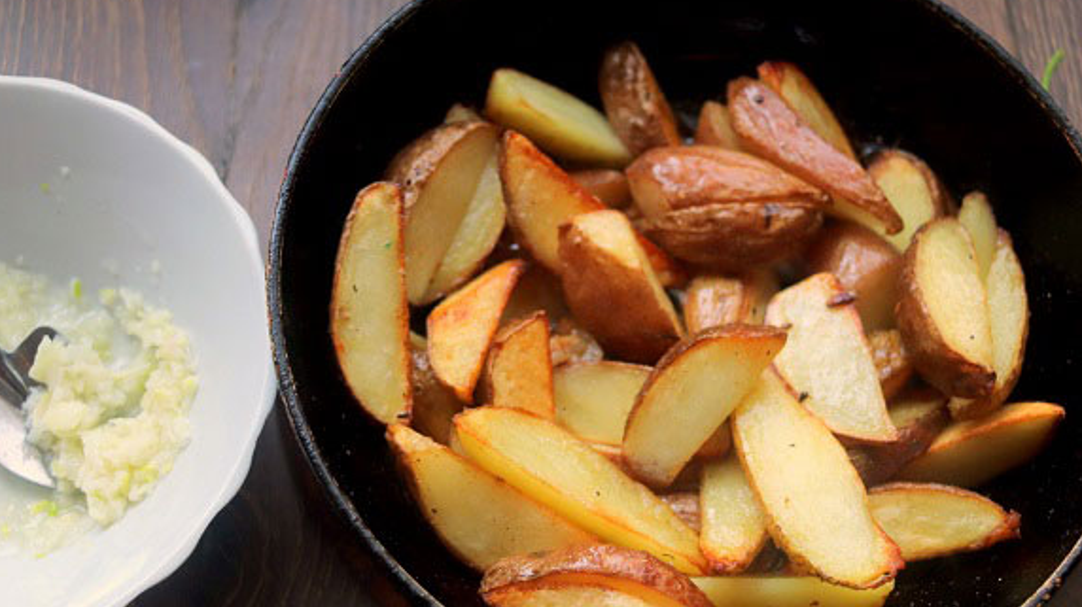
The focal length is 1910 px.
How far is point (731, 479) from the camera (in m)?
0.55
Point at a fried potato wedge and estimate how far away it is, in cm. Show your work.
Location: (575, 483)
Endpoints: (460, 415), (704, 560)
Apparent size = sqrt((704 - 460)^2 + (560 - 415)^2) = 284 px
Actual size: about 7.9 cm
Distance from the camera = focal length * actual size / apparent size = 1910 * 7.9 / 284 = 53.1 cm
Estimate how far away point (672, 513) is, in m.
0.54
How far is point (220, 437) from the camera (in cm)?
56.6
